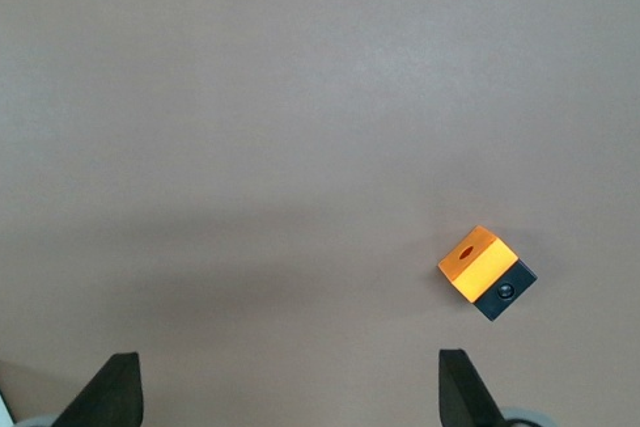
the orange-and-black block at [483, 270] side relative to gripper (left/right) ... Right.
fingertip advance needed to reach the orange-and-black block at [483, 270] ... 38 centimetres.
